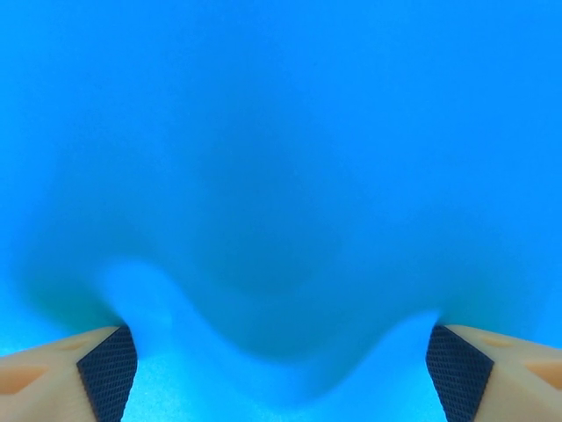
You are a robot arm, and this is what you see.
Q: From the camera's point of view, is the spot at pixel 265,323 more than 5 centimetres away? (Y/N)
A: Y
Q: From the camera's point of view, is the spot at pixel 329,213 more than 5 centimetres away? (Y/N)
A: Y
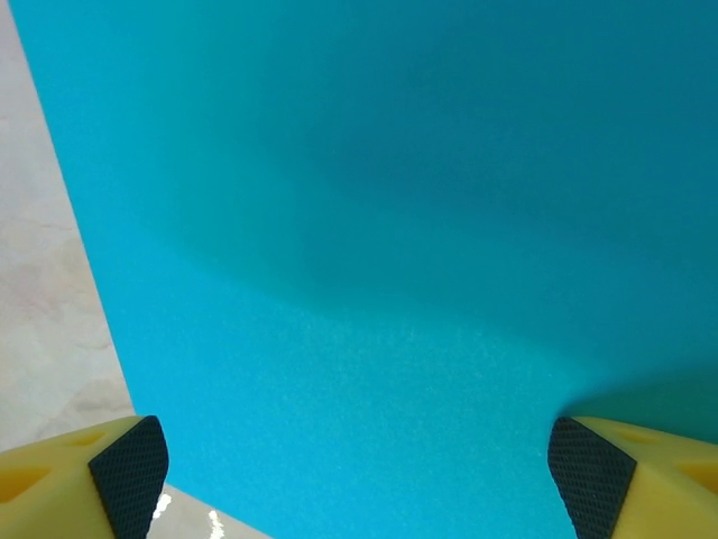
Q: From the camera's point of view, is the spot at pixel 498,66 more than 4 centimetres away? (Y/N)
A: Y
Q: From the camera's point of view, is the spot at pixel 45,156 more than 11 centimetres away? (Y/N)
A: Y
